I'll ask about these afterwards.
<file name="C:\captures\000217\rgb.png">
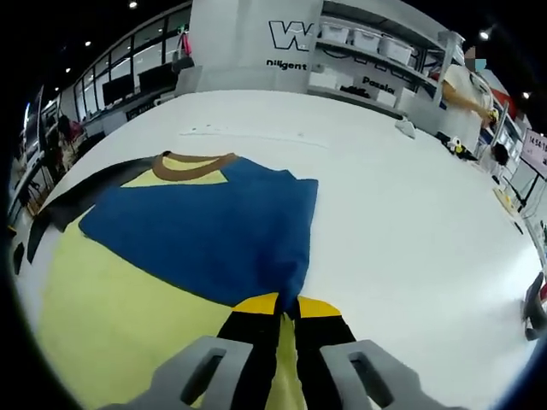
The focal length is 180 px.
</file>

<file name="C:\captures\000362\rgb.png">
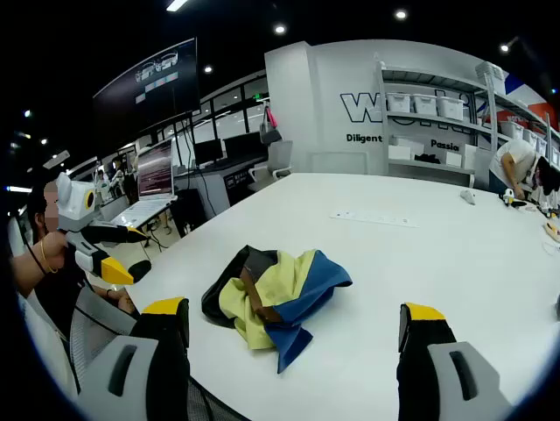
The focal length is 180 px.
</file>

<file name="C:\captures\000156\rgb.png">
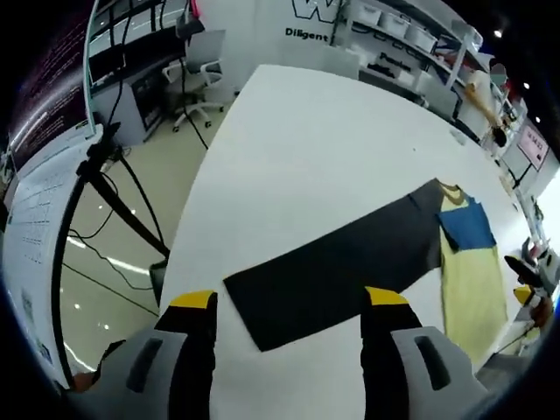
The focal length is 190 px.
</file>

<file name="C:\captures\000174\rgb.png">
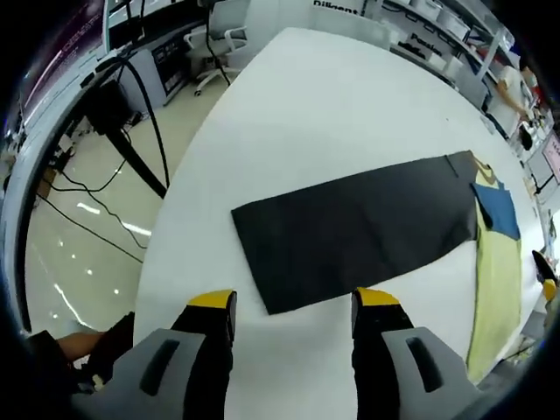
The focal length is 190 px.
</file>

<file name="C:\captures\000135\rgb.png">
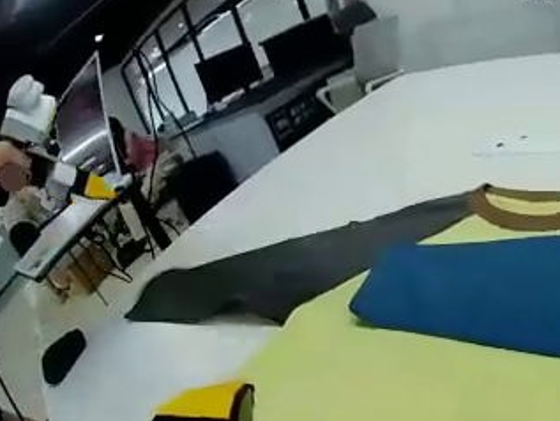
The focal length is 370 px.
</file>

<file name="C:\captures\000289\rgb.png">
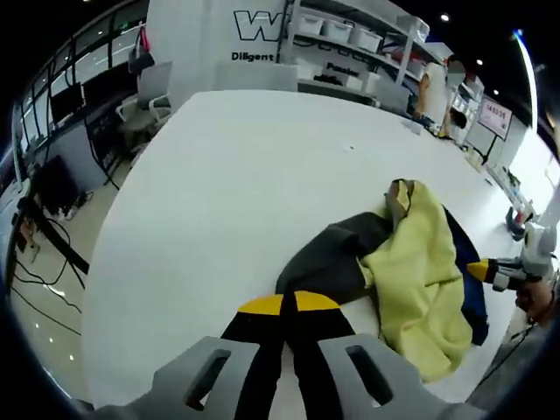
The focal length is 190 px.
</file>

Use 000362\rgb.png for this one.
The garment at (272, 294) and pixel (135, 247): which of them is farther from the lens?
Comparing how far the garment at (272, 294) and pixel (135, 247) are from the camera, the farther is pixel (135, 247).
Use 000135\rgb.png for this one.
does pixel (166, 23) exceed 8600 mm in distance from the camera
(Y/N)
N
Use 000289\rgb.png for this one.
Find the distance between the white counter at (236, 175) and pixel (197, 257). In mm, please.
distance from the white counter at (236, 175) to pixel (197, 257) is roughly 146 mm
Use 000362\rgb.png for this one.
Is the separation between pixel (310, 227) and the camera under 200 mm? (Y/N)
N
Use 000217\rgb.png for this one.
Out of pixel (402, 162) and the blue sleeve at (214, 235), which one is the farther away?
Comparing the blue sleeve at (214, 235) and pixel (402, 162), the more distant object is pixel (402, 162).
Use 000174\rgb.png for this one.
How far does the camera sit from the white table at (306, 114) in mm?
The camera is separated from the white table at (306, 114) by 211 mm.
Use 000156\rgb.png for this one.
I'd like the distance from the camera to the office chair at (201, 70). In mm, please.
The office chair at (201, 70) sits 1070 mm from the camera.
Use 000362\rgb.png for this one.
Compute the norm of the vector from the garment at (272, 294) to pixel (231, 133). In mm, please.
Measured in 3D, the distance from the garment at (272, 294) to pixel (231, 133) is 4258 mm.
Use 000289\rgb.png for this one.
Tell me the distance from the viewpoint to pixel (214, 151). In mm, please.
The distance from the camera to pixel (214, 151) is 325 mm.
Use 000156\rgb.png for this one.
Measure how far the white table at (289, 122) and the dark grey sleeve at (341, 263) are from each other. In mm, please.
The estimated distance from the dark grey sleeve at (341, 263) to the white table at (289, 122) is 298 mm.
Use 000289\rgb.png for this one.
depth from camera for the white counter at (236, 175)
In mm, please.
Seen from the camera, the white counter at (236, 175) lies at a depth of 282 mm.
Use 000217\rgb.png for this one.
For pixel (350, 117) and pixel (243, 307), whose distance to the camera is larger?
Of the pair pixel (350, 117) and pixel (243, 307), the one farther out is pixel (350, 117).
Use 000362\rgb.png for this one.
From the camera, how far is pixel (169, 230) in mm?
Relative to the camera, pixel (169, 230) sits at a depth of 2608 mm.
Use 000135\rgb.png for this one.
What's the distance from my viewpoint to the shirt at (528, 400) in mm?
Looking through the camera, the shirt at (528, 400) is about 143 mm away.
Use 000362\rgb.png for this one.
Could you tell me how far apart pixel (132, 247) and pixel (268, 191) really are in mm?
The distance of pixel (132, 247) from pixel (268, 191) is about 3035 mm.
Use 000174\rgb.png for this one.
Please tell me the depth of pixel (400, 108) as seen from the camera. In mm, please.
Relative to the camera, pixel (400, 108) sits at a depth of 253 mm.
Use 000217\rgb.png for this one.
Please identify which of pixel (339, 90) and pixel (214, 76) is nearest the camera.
In the comparison between pixel (339, 90) and pixel (214, 76), the closer to the camera is pixel (214, 76).
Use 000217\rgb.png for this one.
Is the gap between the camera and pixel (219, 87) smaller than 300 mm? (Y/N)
N
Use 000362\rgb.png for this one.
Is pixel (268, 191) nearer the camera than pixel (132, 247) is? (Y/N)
Y
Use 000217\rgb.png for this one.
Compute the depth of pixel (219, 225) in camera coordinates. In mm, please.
The distance between the camera and pixel (219, 225) comes out to 155 mm.
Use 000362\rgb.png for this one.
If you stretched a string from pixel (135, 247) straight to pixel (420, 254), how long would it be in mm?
The segment joining pixel (135, 247) and pixel (420, 254) has a length of 3567 mm.
